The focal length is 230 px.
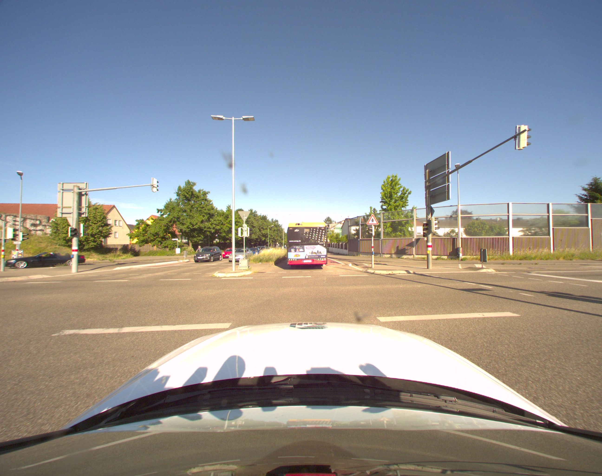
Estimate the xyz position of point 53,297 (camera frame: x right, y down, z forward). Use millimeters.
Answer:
(-8185, 1966, 7334)

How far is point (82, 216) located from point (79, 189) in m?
1.70

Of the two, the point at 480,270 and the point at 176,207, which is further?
the point at 176,207

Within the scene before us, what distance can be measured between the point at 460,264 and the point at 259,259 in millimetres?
16634

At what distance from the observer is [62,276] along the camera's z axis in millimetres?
13409

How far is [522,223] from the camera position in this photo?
20611mm

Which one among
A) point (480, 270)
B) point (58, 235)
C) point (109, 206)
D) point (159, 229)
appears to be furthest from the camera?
point (109, 206)

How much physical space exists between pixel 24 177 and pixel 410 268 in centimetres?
3577

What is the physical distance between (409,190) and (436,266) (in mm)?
15077

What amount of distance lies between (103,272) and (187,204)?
2665cm

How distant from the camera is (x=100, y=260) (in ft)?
90.6

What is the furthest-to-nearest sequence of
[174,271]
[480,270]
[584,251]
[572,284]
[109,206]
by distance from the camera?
[109,206], [584,251], [174,271], [480,270], [572,284]

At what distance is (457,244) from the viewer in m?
21.6

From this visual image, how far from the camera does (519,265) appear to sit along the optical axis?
53.7 feet

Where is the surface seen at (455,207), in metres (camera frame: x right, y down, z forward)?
(14.59, -2.76, 21.94)

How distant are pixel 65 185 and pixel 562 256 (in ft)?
124

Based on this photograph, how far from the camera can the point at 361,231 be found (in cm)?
3074

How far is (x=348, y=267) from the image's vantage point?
1683 centimetres

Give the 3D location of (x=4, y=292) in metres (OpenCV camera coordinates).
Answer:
(-11.27, 2.06, 8.46)

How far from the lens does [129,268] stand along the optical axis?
18.0 m

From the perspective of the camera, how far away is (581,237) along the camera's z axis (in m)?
21.0

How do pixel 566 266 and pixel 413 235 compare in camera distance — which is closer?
pixel 566 266
